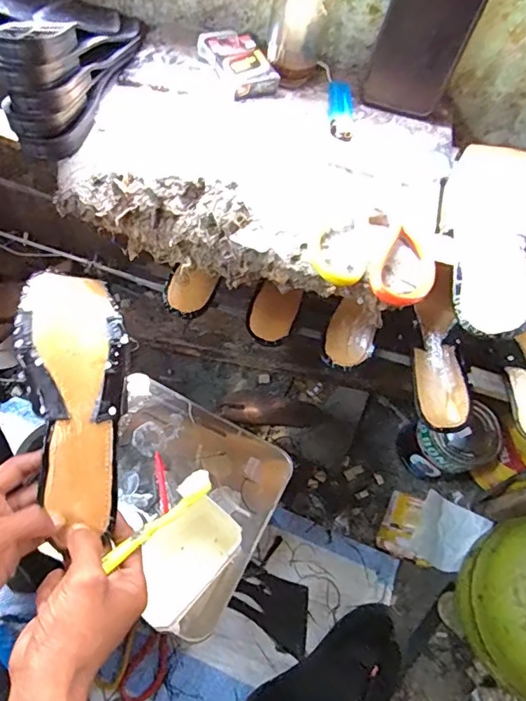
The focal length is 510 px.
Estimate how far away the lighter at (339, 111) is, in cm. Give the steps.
Opposite edges: (341, 81), (341, 141)
Actual size ≈ 6.1 cm
Size in pixels = 141 − 81 = 60 px
Distance = focal length × actual size ÷ size in pixels = 510 × 6.1 ÷ 60 = 51.9 cm
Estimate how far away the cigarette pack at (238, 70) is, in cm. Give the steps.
Opposite edges: (211, 31), (267, 96)
Actual size ≈ 9.0 cm
Size in pixels = √((267 − 211)² + (96 − 31)²) = 86 px
Distance = focal length × actual size ÷ size in pixels = 510 × 9.0 ÷ 86 = 53.4 cm
